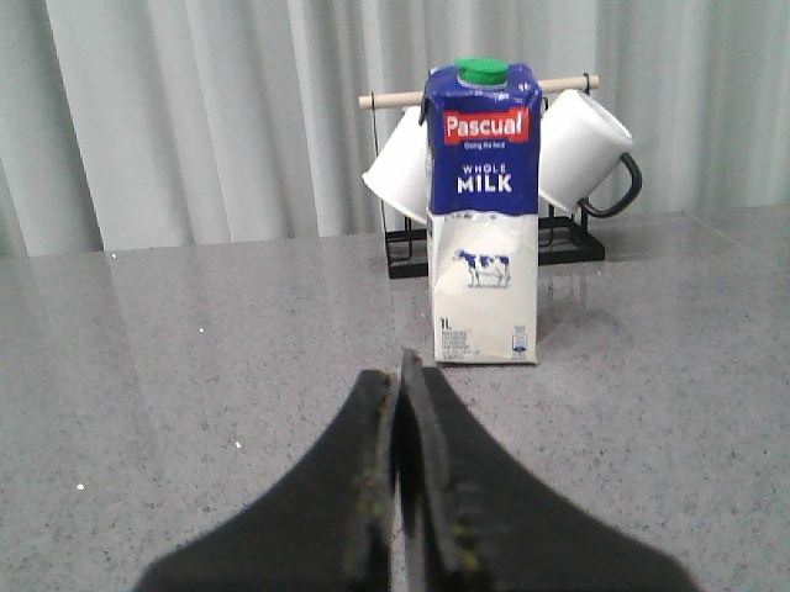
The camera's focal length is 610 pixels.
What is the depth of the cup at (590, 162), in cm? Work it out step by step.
Physical span ≈ 10.8 cm
Edge pixels: (588, 212), (593, 100)
Span in the image = √((593 - 588)² + (212 - 100)²) = 112 px
Depth = focal length × physical span / span in the image = 610 × 10.8 / 112 = 58.8 cm
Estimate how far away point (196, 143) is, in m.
0.769
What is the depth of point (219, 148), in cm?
76.1
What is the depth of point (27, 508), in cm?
33.1
